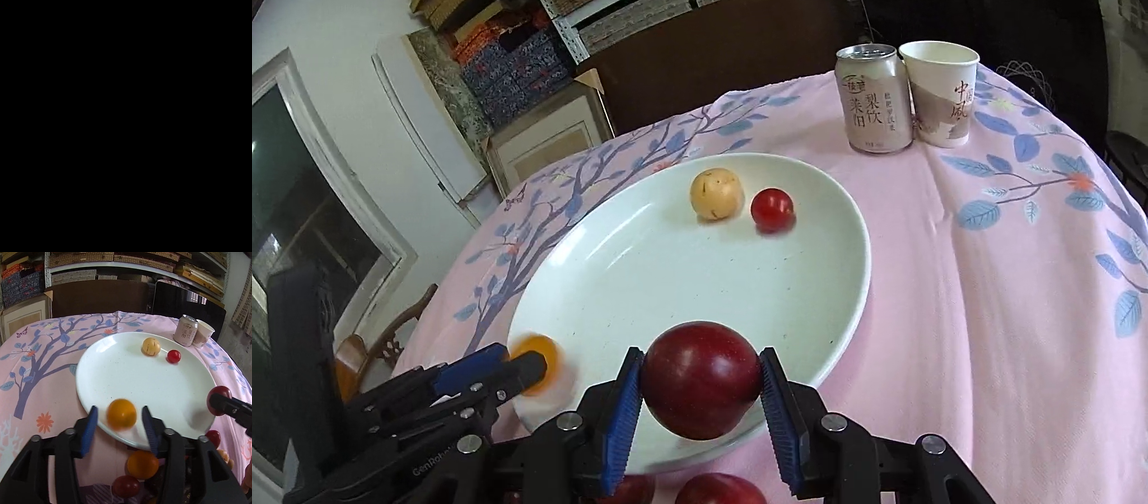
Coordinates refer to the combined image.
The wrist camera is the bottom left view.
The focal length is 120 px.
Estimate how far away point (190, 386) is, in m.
0.208
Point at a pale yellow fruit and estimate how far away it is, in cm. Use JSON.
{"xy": [151, 346], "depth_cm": 24.3}
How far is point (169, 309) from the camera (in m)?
0.853
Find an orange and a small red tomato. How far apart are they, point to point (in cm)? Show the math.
Orange: pixel (121, 414), depth ≈ 12.0 cm
Small red tomato: pixel (174, 356), depth ≈ 23.8 cm
Gap in the image plane ≈ 14.6 cm
Depth gap = 23.8 − 12.0 = 11.8 cm
Distance = √(gap in the image plane² + depth gap²) = √(14.6² + 11.8²) = 18.8 cm
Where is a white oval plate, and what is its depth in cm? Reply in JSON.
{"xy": [140, 378], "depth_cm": 21.2}
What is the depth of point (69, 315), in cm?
85.3
